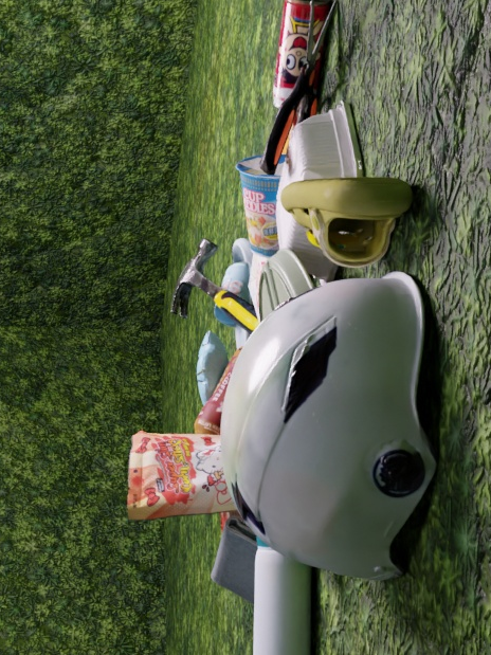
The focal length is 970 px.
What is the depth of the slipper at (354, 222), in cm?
85.7
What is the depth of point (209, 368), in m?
1.435
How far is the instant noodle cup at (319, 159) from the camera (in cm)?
104.6
